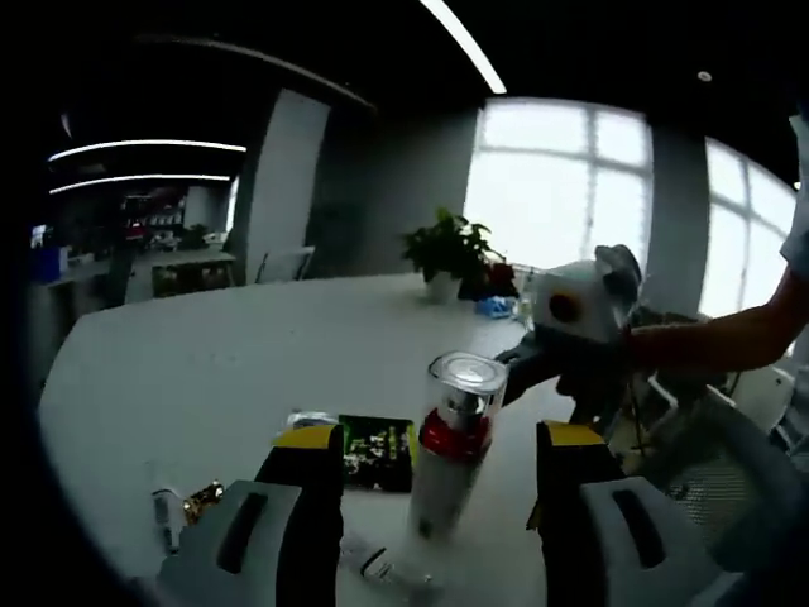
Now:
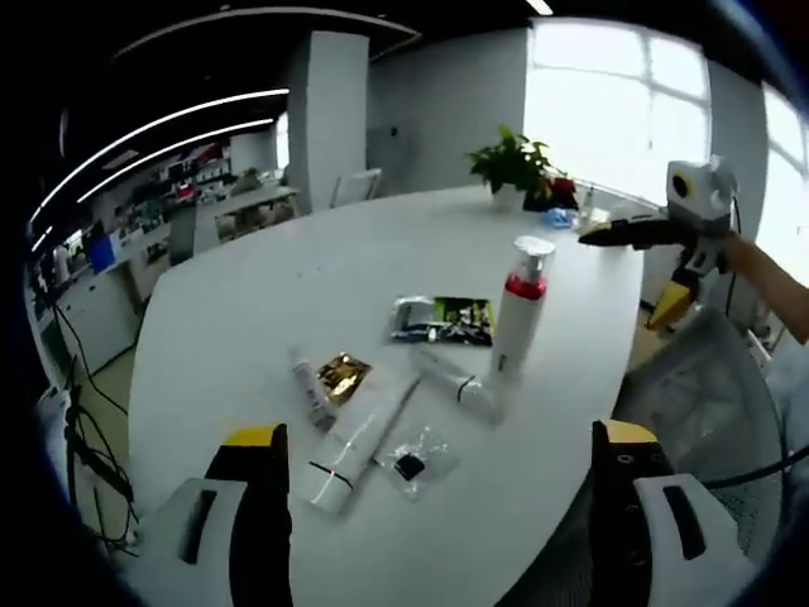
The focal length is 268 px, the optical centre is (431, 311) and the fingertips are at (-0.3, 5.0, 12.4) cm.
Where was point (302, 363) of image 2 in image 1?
[164, 489]
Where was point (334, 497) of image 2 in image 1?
out of view
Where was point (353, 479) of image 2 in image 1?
out of view
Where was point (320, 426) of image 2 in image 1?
out of view
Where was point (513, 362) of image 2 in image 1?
[440, 532]
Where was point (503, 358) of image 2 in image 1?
[427, 524]
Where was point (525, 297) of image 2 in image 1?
[455, 460]
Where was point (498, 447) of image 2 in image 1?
out of view
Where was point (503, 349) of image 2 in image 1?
[426, 512]
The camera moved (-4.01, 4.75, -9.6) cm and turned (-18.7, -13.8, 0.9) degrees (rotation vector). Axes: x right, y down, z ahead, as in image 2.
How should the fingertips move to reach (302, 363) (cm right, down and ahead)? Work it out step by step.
In image 1: (164, 489)
Lens distortion: too large to triangulate
Estimated depth ≈ 28.2 cm
Right of the camera ≈ -15.0 cm
Down from the camera ≈ 6.0 cm
From the fingertips = (right, down, depth) − fingertips = (-15.0, 6.0, 28.2) − (-0.3, 5.0, 12.4) = (-14.7, 1.0, 15.8) cm
Between the fingers? no
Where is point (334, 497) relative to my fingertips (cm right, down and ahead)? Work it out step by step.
In image 1: out of view, so can't triangulate
Estimated depth ≈ 16.5 cm
Right of the camera ≈ -7.7 cm
Down from the camera ≈ 14.8 cm
From the fingertips = (right, down, depth) − fingertips = (-7.7, 14.8, 16.5) − (-0.3, 5.0, 12.4) = (-7.4, 9.8, 4.1) cm
Between the fingers? no
